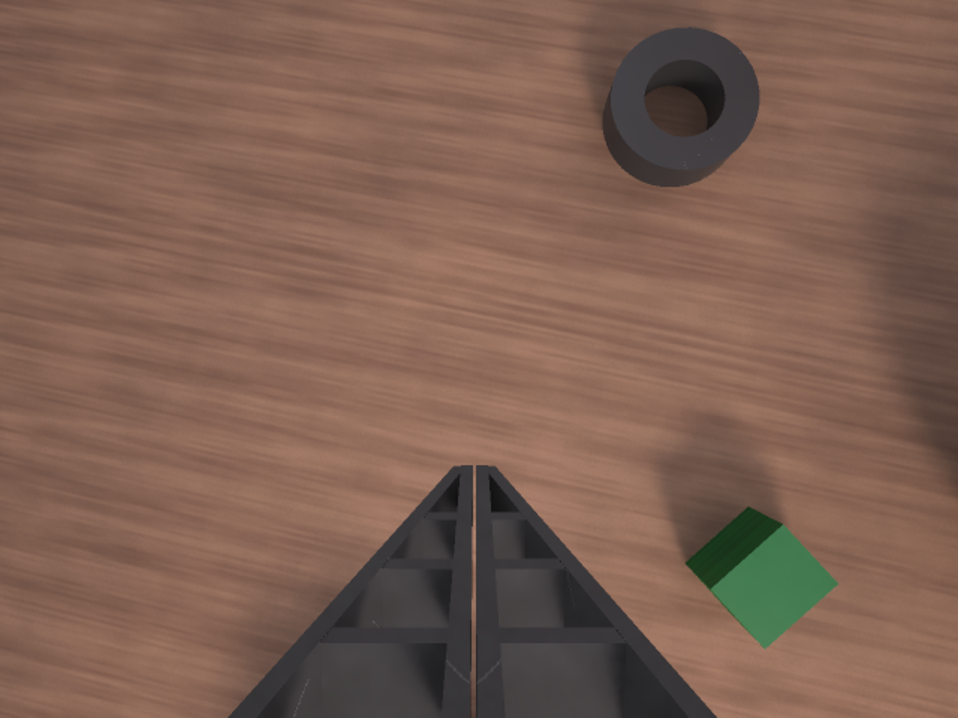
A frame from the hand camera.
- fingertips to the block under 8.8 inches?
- Yes
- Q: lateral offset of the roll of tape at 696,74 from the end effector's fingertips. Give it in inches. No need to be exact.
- Right by 4 inches
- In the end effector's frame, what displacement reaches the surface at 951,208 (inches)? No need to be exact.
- Right by 8 inches, up by 3 inches, forward by 5 inches
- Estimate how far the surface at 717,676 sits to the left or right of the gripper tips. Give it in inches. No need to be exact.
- Right by 4 inches
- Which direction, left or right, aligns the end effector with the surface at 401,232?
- Left
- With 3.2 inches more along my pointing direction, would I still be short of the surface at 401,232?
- Yes
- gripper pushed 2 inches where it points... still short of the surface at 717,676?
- Yes
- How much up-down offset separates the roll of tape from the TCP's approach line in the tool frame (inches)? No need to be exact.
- Up by 5 inches
